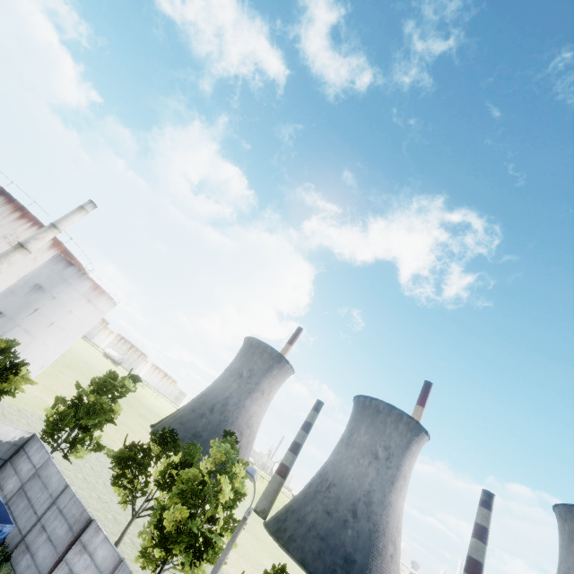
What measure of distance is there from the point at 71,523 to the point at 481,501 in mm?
98049

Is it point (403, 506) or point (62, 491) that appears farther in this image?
point (403, 506)

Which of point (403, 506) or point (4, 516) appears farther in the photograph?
point (403, 506)

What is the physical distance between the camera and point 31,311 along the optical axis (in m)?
43.5

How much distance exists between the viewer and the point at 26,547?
15.3m

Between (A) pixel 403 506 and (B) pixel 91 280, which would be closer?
(B) pixel 91 280

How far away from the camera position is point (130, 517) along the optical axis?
1136 inches

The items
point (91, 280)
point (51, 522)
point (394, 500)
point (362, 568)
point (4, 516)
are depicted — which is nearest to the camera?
point (4, 516)

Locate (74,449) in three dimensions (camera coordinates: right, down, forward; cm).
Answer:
(-1606, 1233, 2173)

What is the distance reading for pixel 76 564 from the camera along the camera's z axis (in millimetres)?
14359

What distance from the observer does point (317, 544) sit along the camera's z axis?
64.8m

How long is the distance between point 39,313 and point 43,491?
120 ft

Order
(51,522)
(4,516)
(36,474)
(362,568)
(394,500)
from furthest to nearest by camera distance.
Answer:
(394,500), (362,568), (36,474), (51,522), (4,516)

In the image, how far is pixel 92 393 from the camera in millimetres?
23062

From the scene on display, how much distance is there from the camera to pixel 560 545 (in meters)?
69.1

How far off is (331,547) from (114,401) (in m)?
66.9

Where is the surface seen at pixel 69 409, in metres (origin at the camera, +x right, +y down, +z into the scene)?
(-17.37, 9.78, 22.92)

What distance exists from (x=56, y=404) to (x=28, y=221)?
225 ft

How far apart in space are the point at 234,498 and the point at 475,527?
297 ft

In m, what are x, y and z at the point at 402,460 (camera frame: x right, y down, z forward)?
(31.90, 48.03, 79.44)

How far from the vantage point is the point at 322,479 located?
7906cm

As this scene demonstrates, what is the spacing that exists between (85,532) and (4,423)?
897cm

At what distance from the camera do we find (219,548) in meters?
17.0
